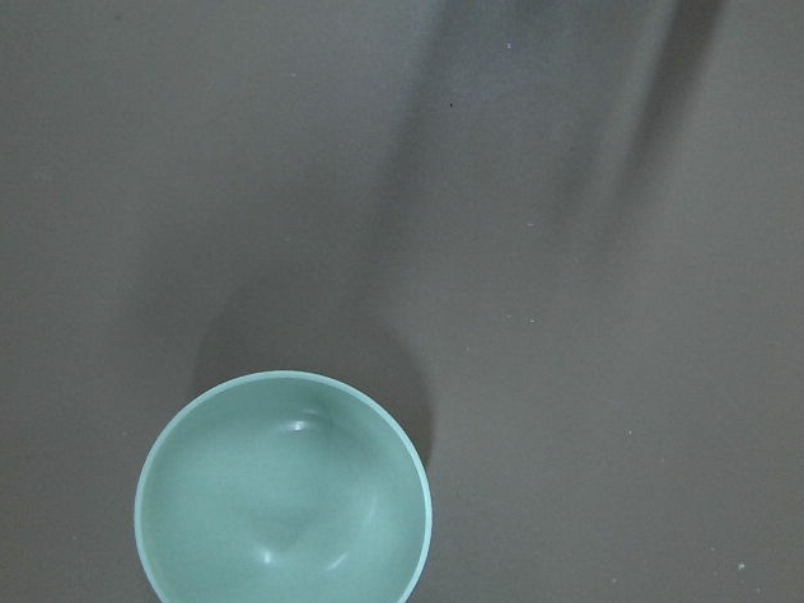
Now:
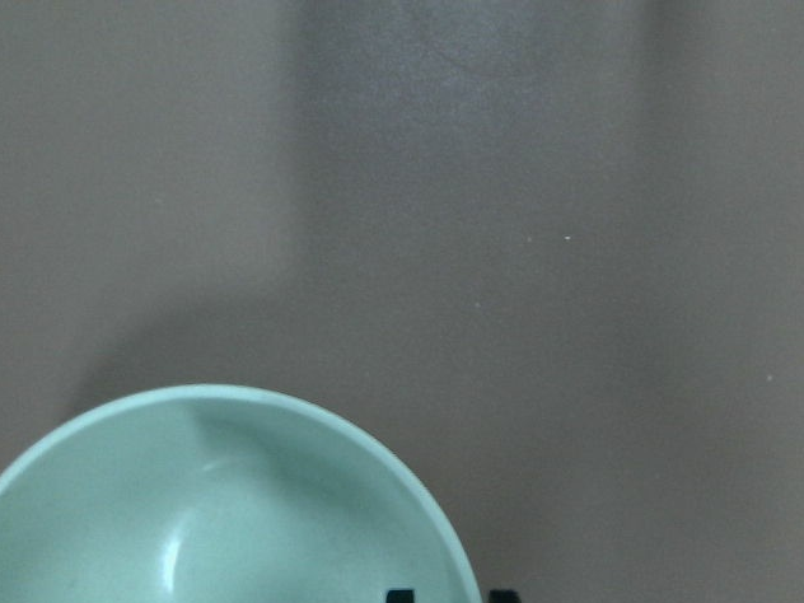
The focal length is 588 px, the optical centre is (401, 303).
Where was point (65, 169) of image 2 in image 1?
[228, 210]
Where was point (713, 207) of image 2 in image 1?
[620, 318]
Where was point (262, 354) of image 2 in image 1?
[329, 349]
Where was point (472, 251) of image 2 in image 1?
[468, 313]
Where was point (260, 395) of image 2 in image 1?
[339, 385]
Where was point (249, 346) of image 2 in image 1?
[322, 343]
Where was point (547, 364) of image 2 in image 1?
[498, 391]
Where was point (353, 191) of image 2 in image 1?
[403, 261]
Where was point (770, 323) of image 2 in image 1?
[636, 394]
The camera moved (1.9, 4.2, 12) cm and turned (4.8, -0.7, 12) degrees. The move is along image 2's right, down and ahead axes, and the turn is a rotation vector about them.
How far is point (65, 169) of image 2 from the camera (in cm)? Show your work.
Same point in image 1: (228, 210)
Lens distortion: small
Corrected for the turn = (228, 210) rotated by (-4.8, 0.7, -12) degrees = (227, 297)
Parallax in x = 227 - 65 = 162 px
Pixels from centre = 227 - 401 = -174 px
Depth = (focal length × move right - pixels from centre × move ahead) / parallax = (588 × 1.9 - (-174) × 12) / 162 = (1117.2 - (-2088)) / 162 = 3205.2 / 162 = 19.8 cm
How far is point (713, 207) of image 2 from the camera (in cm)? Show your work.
Same point in image 1: (620, 318)
Lens distortion: small
Corrected for the turn = (620, 318) rotated by (-4.8, 0.7, -12) degrees = (632, 320)
Parallax in y = 320 - 207 = 113 px
Pixels from centre = 320 - 303 = 17 px
Depth = (focal length × move down - pixels from centre × move ahead) / parallax = (588 × 4.2 - 17 × 12) / 113 = (2469.6 - 204) / 113 = 2265.6 / 113 = 20.0 cm
